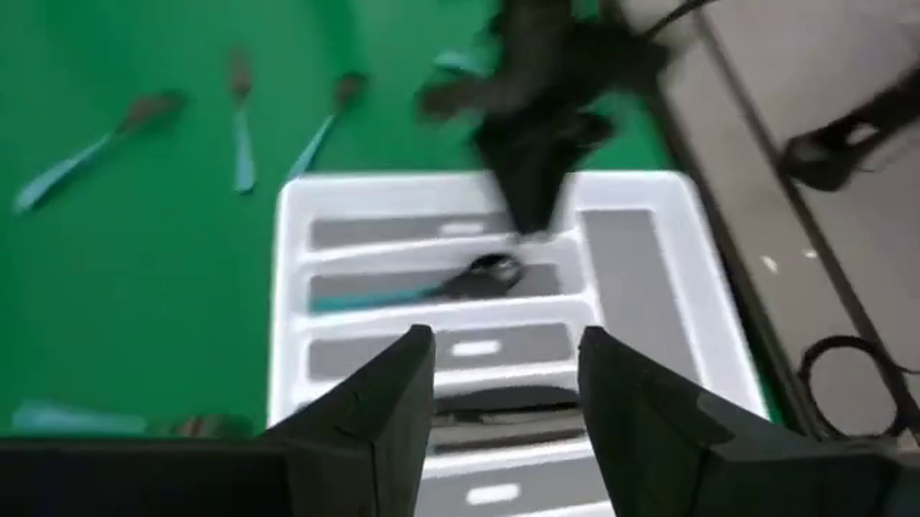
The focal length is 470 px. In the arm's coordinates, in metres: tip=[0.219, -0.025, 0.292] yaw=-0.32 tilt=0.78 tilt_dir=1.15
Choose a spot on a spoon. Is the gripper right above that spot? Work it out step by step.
Spoon: at (467, 286)
Where the gripper would land: (439, 427)
Offset right in the image ≈ 0.023 m
Offset up in the image ≈ 0.119 m
Image right, in the arm's axes = (cos(yaw), sin(yaw)) = (cos(-0.32), sin(-0.32)) = (0.949, -0.315)
Image up, in the arm's axes = (-sin(yaw), cos(yaw)) = (0.315, 0.949)
Move = offset right × image right + offset up × image up = 0.023 × (0.949, -0.315) + 0.119 × (0.315, 0.949) = (0.059, 0.106) m
New position = tip + move = (0.219, -0.025) + (0.059, 0.106) = (0.278, 0.081) m
Distance to move = √(0.059² + 0.106²) = 0.121 m
Lined up (within 0.02 m)? 0.121 ≥ 0.02, so no
